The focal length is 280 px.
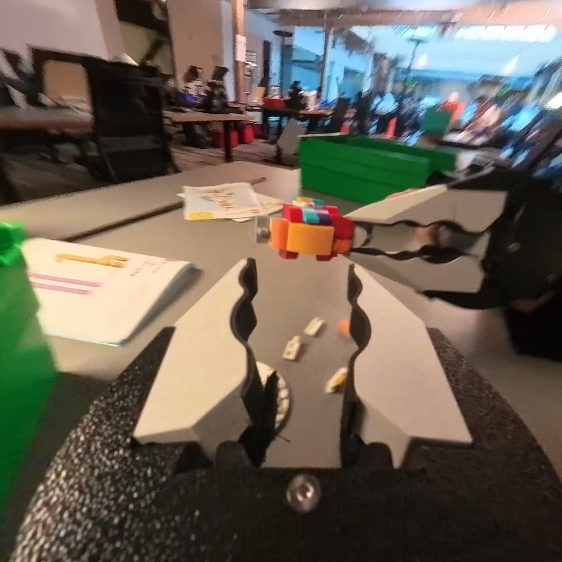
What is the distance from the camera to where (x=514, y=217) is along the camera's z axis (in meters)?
0.177

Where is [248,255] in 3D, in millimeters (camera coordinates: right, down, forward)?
(-39, -30, 366)

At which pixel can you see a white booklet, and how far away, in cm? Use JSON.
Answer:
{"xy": [101, 286], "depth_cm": 27.4}

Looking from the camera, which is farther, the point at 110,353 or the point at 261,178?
the point at 261,178

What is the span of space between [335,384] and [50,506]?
16.6 centimetres

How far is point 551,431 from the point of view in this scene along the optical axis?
0.176m

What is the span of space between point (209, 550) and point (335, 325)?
0.226 metres

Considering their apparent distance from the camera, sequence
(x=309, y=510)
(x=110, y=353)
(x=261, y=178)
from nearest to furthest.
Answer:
(x=309, y=510), (x=110, y=353), (x=261, y=178)

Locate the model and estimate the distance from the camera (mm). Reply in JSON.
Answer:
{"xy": [307, 232], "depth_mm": 156}

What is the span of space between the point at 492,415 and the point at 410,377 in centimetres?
1.9

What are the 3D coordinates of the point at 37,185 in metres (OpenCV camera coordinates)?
(-2.305, -0.898, 2.975)

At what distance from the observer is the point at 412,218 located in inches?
6.81

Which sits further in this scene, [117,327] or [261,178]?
[261,178]

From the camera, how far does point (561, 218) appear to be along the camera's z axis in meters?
0.175

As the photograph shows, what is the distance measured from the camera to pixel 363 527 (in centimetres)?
4.3

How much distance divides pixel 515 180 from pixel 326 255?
129mm

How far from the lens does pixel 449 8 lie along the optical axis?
14.561 ft

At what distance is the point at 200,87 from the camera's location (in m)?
4.689

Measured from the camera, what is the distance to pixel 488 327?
26.9 cm
